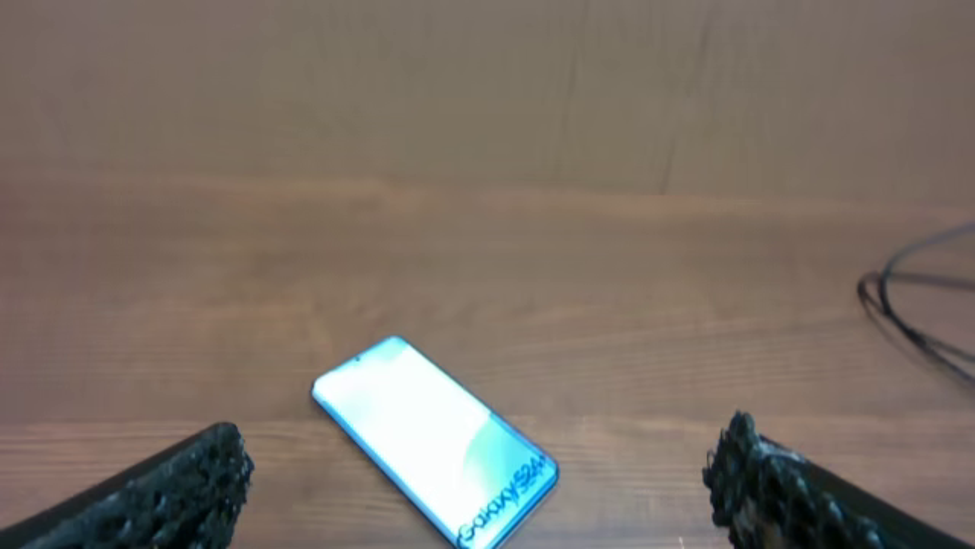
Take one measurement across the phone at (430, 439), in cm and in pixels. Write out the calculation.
Physical size ≈ 7.4 cm
Edge pixels: (390, 480), (473, 397)
Size in pixels = √((473 - 390)² + (480 - 397)²) = 117 px
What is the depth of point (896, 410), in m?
0.358
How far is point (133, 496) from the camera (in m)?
0.066
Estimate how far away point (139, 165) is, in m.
0.588
